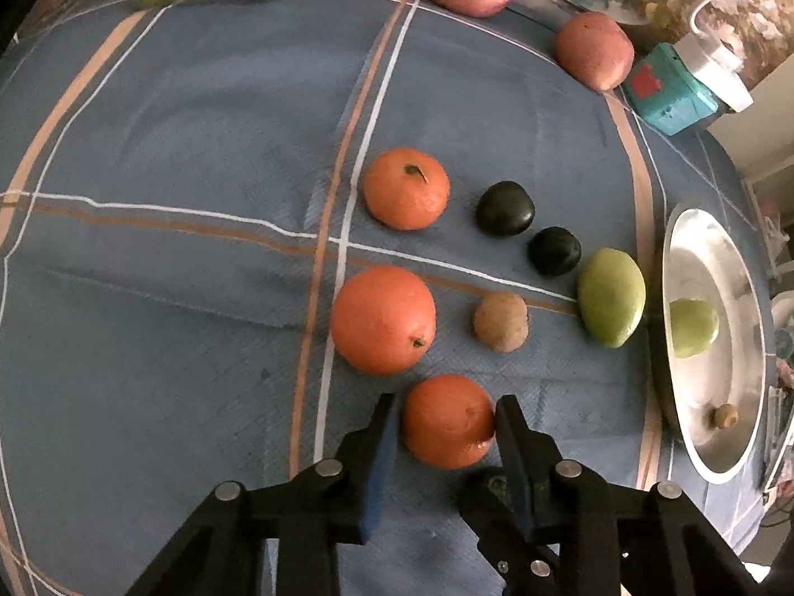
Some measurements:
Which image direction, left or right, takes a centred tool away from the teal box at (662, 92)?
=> Left
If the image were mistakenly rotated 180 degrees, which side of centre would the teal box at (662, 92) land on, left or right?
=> Left
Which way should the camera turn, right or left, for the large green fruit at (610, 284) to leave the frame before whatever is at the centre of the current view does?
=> Left
